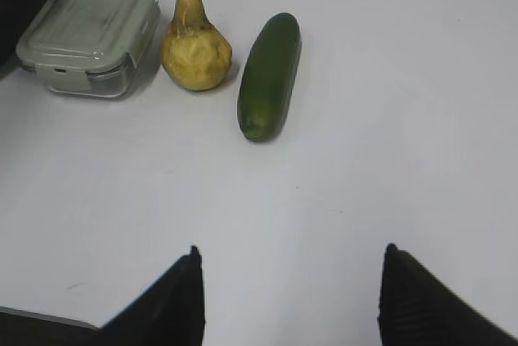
If only the right half of the picture were kept, would the lunch box at pixel (90,36) be cropped out? Yes
Suppose a camera move to centre the lunch box at pixel (90,36) is too small. Which side of centre will the lunch box at pixel (90,36) still be on, left or right? Left
